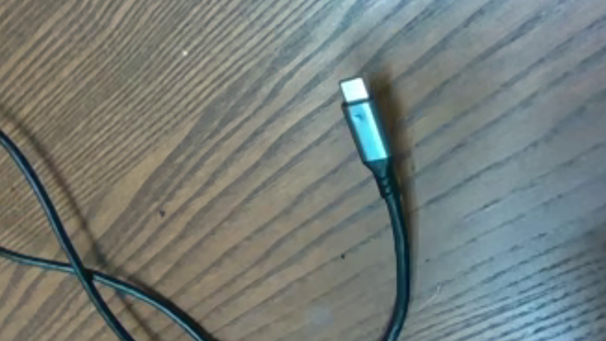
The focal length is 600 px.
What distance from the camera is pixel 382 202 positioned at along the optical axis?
22.1cm

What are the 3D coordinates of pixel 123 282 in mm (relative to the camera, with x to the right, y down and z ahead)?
(-87, 54, 281)

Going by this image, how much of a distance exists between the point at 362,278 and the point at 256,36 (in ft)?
0.326

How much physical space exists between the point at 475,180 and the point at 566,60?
4.5 cm

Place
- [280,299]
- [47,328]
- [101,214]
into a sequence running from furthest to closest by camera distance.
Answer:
[47,328] > [101,214] > [280,299]

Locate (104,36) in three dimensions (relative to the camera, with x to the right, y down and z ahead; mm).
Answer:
(-80, -55, 236)

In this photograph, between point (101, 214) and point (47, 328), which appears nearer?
point (101, 214)

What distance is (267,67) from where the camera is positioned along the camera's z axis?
21.7cm

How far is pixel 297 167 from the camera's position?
227mm

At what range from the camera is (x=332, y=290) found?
0.241 meters

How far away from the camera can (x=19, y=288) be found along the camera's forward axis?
31.4cm

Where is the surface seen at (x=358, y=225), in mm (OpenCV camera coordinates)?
(20, 20, 227)

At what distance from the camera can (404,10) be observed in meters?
0.194

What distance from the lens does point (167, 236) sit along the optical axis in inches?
10.32

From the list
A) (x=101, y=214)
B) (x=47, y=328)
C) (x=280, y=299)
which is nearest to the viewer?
(x=280, y=299)

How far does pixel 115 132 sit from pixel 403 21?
12.8 cm

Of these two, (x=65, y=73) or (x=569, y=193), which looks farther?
(x=65, y=73)

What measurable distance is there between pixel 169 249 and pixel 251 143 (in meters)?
0.069

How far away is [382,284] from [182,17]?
4.92 inches

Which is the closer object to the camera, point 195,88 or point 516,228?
point 516,228

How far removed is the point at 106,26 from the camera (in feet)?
0.767

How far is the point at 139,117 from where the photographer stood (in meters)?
0.244
